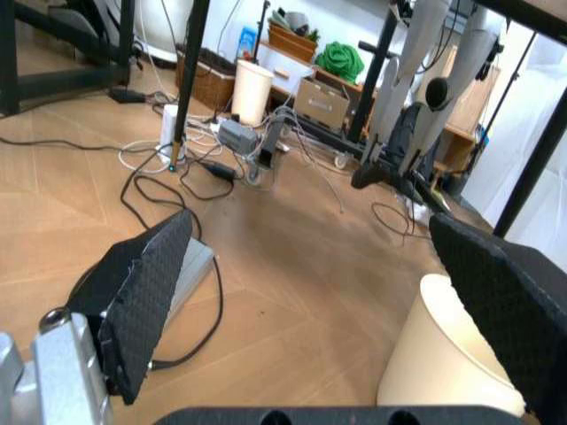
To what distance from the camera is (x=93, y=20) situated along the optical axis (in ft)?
5.159

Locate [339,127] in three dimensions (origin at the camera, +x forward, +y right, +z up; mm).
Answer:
(2077, 416, 482)

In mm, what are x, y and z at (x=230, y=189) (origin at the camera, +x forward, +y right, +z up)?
(1172, -209, 83)

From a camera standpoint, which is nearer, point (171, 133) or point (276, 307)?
point (276, 307)

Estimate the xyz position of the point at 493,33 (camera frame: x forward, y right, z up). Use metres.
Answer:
(0.995, 0.739, 0.480)

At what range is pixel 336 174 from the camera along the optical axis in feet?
5.871

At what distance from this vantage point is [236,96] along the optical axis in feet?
5.980

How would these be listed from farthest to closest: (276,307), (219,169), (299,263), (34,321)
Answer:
(219,169)
(299,263)
(276,307)
(34,321)

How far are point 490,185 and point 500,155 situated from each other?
0.167m

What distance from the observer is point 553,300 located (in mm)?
73

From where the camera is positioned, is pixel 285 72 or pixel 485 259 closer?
pixel 485 259

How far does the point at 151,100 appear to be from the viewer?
159.3cm

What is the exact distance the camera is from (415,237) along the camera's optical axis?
59.52 inches

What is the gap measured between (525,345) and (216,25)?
2740mm

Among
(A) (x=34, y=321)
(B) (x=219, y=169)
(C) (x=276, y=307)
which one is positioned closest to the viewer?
(A) (x=34, y=321)

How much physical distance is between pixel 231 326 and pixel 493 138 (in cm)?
227.7

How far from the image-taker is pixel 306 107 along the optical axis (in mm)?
2069

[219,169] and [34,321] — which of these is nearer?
[34,321]

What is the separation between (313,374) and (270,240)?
418 millimetres

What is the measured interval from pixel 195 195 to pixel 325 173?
0.913 meters

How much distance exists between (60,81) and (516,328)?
5.038ft

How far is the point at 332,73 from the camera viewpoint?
219.9 cm

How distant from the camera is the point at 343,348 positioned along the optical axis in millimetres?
753
